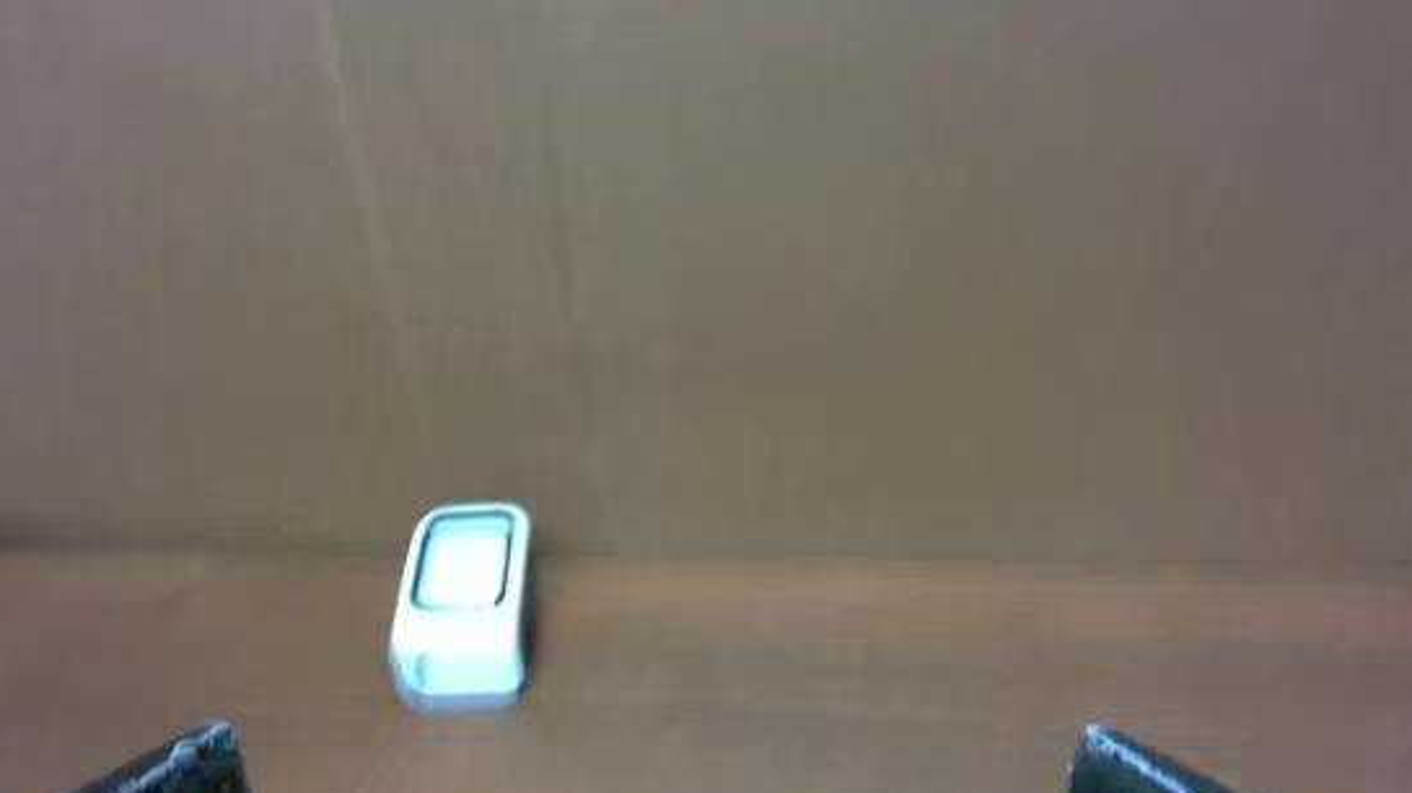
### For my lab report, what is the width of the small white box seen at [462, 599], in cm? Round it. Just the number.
9

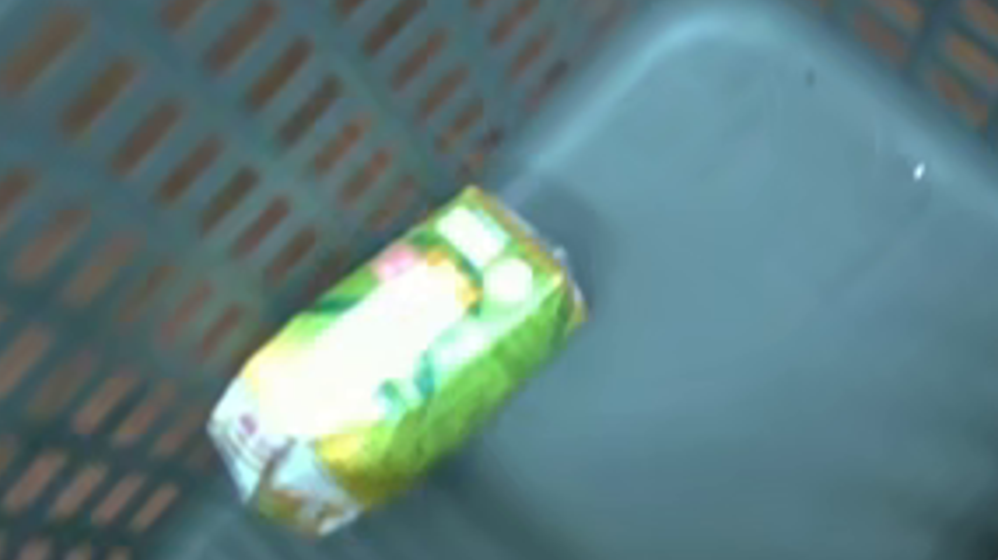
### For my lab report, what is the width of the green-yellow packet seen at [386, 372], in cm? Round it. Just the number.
7

